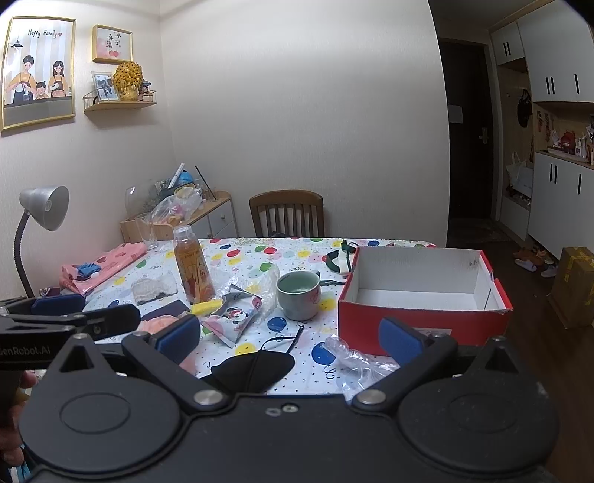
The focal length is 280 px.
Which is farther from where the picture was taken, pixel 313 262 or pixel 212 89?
pixel 212 89

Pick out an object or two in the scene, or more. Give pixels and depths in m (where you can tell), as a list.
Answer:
- red box [423,323]: 0.346 m
- green cup [299,294]
- black face mask [256,370]: 0.407 m
- yellow sponge [206,307]: 0.562 m
- cartoon-print pouch [234,318]: 0.505 m

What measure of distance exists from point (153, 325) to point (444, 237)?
4.867 ft

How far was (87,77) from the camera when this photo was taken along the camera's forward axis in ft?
2.579

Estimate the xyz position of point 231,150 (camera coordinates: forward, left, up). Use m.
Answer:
(1.451, 0.339, 0.576)

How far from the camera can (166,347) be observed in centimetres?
9.8

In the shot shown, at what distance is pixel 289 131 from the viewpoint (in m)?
1.348

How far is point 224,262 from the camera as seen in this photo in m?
0.800

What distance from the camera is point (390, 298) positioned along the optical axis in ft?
1.764

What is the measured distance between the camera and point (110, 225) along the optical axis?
1067 millimetres

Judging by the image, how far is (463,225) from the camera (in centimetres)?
253.7

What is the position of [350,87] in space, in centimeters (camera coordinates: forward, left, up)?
(118.1, -29.2, 82.8)

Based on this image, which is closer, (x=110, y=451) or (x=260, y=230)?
(x=110, y=451)

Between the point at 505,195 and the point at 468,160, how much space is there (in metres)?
0.552

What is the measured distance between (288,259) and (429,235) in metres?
1.013

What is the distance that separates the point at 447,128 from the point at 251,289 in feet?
4.101

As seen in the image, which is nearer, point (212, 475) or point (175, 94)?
point (212, 475)

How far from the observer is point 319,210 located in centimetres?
137.9
